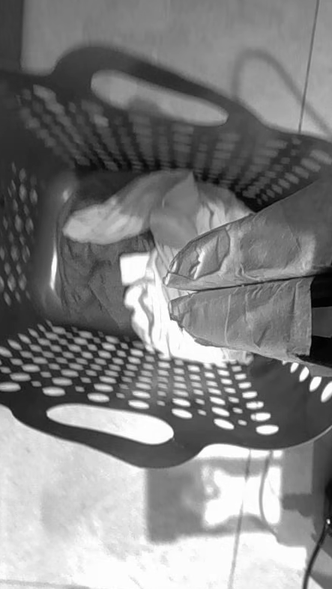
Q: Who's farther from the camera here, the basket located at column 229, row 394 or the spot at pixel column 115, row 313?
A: the spot at pixel column 115, row 313
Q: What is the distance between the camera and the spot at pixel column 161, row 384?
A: 20.1 inches
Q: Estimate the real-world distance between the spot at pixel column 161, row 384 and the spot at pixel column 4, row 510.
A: 15.7 inches
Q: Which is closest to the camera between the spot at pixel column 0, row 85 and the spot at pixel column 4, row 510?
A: the spot at pixel column 0, row 85
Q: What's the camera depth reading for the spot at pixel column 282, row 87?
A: 26.3 inches
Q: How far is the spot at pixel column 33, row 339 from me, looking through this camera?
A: 22.9 inches
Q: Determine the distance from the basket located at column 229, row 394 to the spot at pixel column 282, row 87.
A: 16.9 inches
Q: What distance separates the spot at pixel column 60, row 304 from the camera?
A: 26.8 inches
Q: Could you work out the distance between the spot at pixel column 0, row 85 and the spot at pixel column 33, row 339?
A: 11.0 inches
